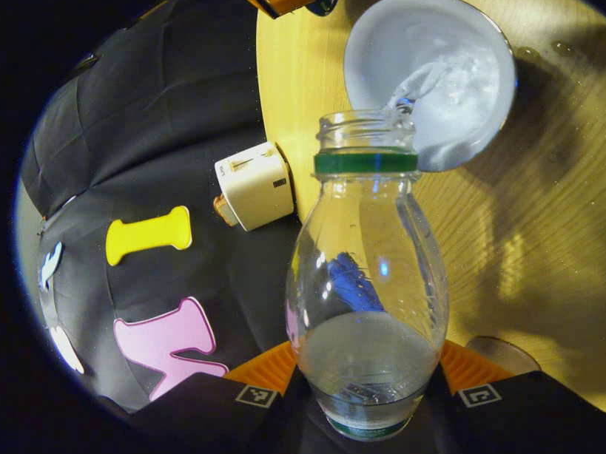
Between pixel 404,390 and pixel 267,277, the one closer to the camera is pixel 404,390.
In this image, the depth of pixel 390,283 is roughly 0.07 m.
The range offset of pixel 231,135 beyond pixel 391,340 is 0.58 m.
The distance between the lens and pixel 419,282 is 0.07 m.
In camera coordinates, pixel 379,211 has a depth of 0.07 m.
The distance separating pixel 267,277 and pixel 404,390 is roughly 0.49 m.
